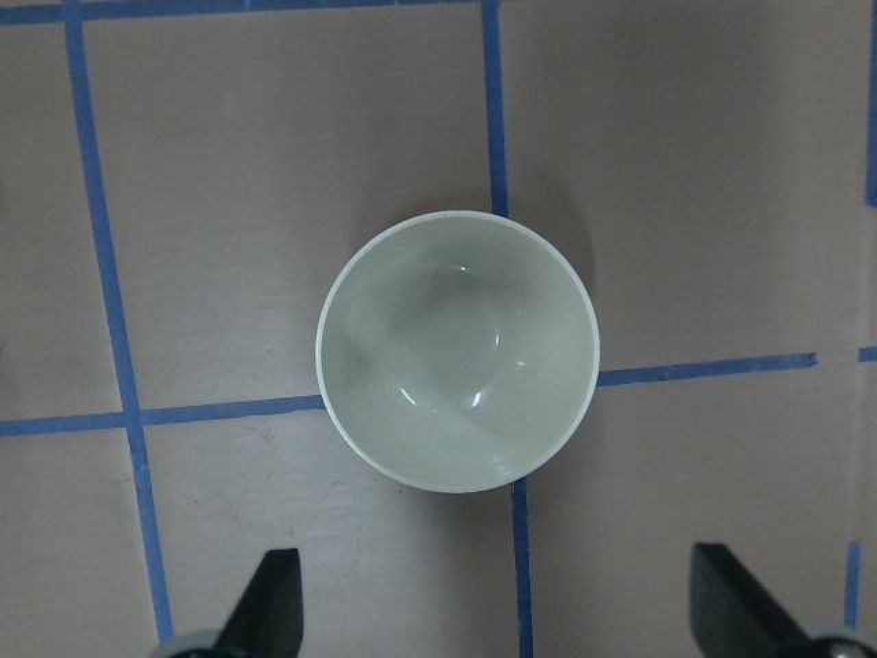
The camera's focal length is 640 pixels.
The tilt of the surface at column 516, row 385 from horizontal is 59 degrees.
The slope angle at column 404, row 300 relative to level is 1 degree.
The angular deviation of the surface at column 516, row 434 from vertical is 17 degrees.
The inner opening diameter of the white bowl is 14.4 cm.
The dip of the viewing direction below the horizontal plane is 80 degrees.
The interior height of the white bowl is 6.9 cm.
